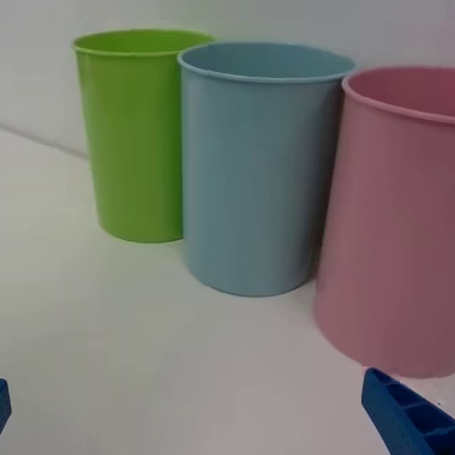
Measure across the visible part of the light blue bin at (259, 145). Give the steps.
True span: about 26.3 cm
Edge pixels: (266, 42), (266, 294)
Span in the image = 294 - 42 = 252 px
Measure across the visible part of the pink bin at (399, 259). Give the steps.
True span: about 26.2 cm
Edge pixels: (395, 67), (395, 372)
Span in the image = 372 - 67 = 305 px
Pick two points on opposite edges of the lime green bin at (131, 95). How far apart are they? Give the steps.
True span: about 26.4 cm
Edge pixels: (132, 241), (143, 28)
Span in the image = sqrt((143 - 132)^2 + (241 - 28)^2) = 213 px
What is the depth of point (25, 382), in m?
0.40
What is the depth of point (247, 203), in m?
0.44
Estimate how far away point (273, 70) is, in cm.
50.0
